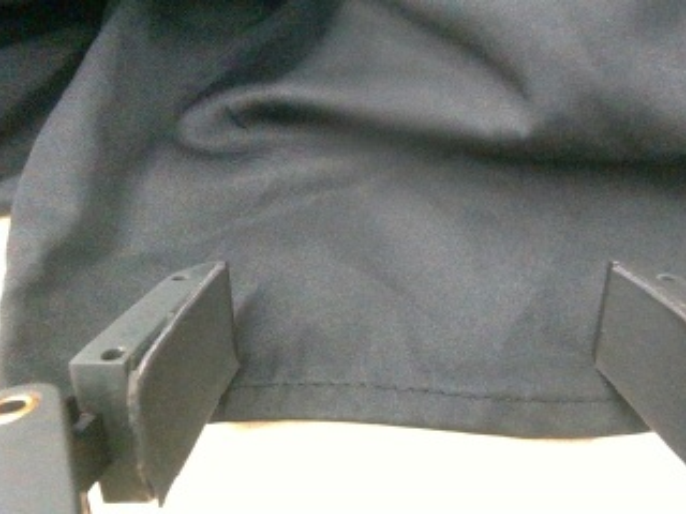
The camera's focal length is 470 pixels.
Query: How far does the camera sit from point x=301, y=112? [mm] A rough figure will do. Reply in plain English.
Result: The estimated depth of point x=301, y=112 from the camera is 116 mm.
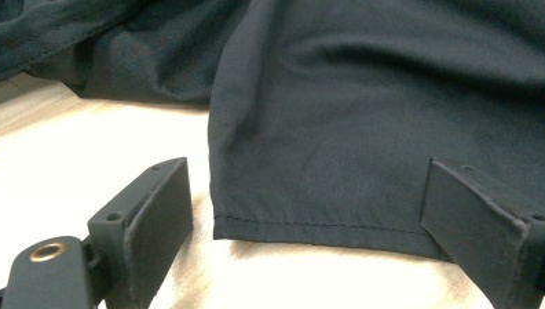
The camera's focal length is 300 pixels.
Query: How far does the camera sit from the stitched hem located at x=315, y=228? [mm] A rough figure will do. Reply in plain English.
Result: The estimated depth of the stitched hem located at x=315, y=228 from the camera is 90 mm.
